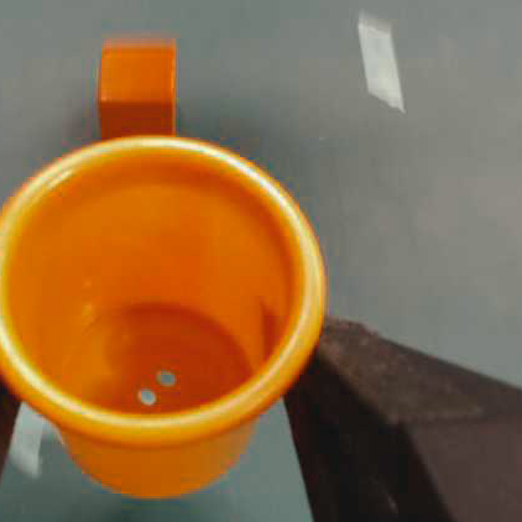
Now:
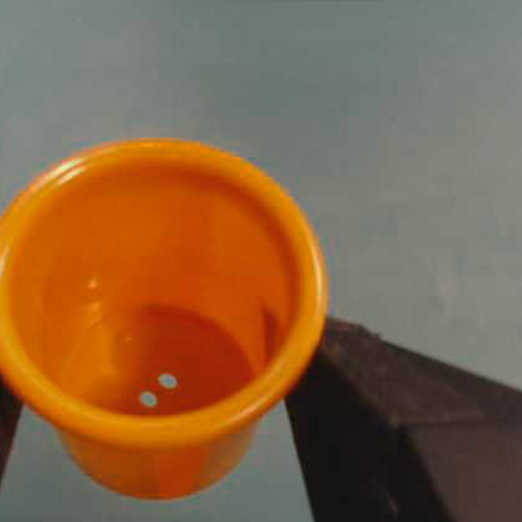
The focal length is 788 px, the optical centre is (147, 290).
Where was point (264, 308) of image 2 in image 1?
moved
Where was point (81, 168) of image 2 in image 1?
moved
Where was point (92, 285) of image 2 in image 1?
moved
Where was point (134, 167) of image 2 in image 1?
moved
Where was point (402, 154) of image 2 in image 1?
out of view
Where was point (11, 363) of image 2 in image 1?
moved
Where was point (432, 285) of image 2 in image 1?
out of view
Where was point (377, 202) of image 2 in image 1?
out of view
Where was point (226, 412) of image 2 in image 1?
moved
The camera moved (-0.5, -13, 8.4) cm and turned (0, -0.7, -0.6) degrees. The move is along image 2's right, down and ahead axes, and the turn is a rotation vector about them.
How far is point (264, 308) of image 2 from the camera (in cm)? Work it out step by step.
Match in image 1: it moved, so can't triangulate
Depth ≈ 14.3 cm
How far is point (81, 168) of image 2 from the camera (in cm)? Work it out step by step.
Match in image 1: it moved, so can't triangulate
Depth ≈ 13.1 cm
